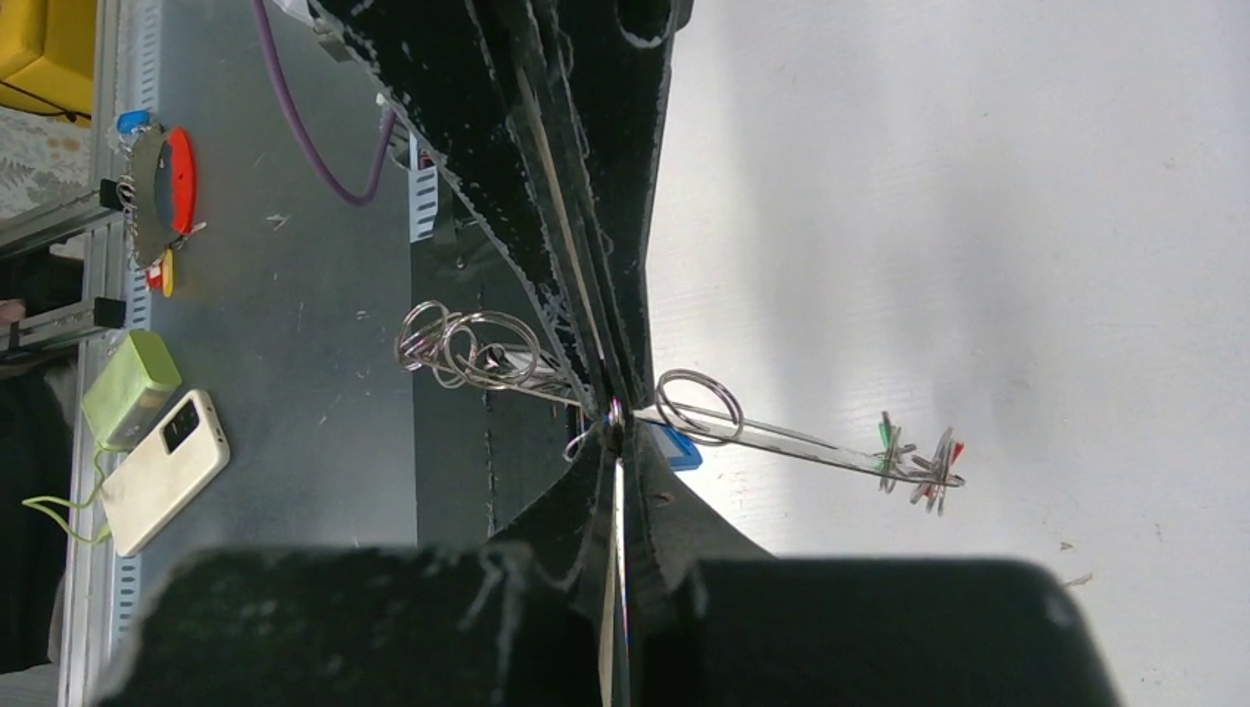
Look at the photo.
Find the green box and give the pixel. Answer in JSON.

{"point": [130, 386]}

